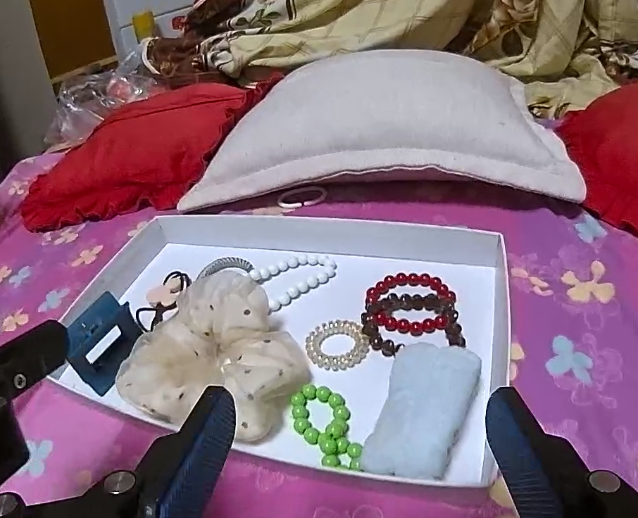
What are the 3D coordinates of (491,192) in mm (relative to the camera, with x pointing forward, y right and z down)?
(436, 183, -73)

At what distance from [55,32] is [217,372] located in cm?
147.5

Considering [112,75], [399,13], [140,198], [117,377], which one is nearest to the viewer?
[117,377]

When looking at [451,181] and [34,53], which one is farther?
[34,53]

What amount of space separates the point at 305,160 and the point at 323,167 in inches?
0.92

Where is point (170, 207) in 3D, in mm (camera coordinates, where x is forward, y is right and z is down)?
(512, -183, -65)

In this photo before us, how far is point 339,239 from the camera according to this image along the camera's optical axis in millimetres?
377

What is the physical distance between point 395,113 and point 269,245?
0.181 meters

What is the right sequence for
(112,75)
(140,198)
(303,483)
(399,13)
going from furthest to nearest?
(112,75)
(399,13)
(140,198)
(303,483)

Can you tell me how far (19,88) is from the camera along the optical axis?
1.299 metres

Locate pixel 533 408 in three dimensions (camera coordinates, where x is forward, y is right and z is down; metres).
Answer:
(0.230, 0.130, 0.091)

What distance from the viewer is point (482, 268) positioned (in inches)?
13.38

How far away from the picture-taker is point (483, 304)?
0.310 meters

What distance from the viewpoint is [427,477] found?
18.6 centimetres

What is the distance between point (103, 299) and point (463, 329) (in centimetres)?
27.2

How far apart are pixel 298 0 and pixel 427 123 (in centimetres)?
66.7

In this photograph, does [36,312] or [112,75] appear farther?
[112,75]

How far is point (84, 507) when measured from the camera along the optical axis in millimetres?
66

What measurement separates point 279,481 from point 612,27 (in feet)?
3.418

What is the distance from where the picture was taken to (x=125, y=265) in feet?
1.297

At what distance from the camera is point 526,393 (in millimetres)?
240

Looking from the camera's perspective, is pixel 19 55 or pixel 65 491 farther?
pixel 19 55

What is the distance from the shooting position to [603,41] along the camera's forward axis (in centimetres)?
73.9
